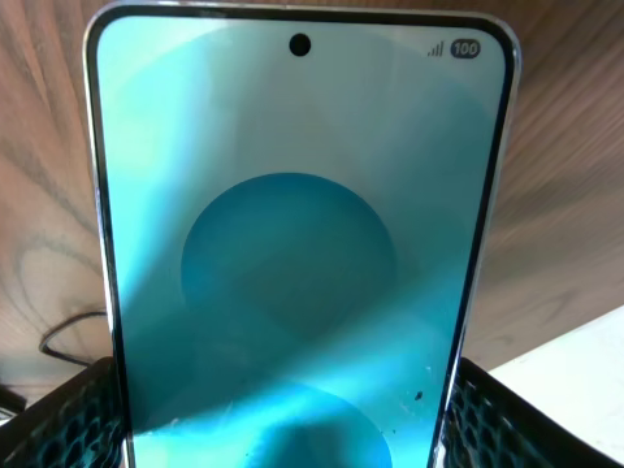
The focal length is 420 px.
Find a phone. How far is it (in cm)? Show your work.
Position in the image: (298, 125)
Endpoints: (100, 235), (482, 235)
Size in the image = 482 - 100 = 382 px
Physical size ~ 7.0 cm
Distance from the camera = focal length * physical size / size in the image = 420 * 7.0 / 382 = 7.7 cm
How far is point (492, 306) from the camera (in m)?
0.439
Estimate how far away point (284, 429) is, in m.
0.090
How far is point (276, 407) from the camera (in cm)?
8.8
